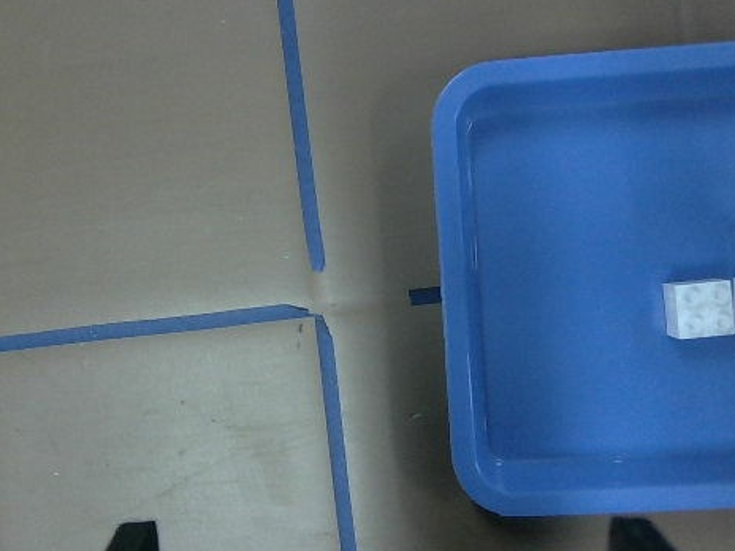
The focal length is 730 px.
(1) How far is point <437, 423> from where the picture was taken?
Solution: 46.9 cm.
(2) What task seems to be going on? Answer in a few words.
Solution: Handling toy blocks
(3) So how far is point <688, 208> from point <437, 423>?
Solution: 20.3 cm.
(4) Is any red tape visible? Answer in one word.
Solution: No
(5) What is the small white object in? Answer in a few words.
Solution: In a blue tray
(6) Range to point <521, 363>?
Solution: 46.5 cm.
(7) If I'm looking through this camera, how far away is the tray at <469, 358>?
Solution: 43.4 cm.
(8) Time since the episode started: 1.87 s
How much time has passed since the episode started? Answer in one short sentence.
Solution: 1.87 s have passed since the episode started.
